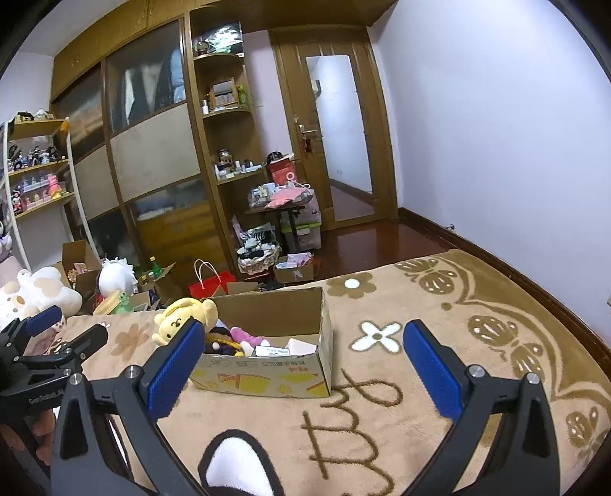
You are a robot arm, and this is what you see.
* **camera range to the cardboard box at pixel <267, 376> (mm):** 286
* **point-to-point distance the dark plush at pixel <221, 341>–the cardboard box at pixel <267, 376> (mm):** 104
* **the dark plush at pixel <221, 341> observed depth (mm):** 344
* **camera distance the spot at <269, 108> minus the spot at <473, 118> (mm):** 737
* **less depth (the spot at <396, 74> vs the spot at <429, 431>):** spot at <429, 431>
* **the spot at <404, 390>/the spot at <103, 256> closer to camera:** spot at <404, 390>
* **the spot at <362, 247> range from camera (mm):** 1819
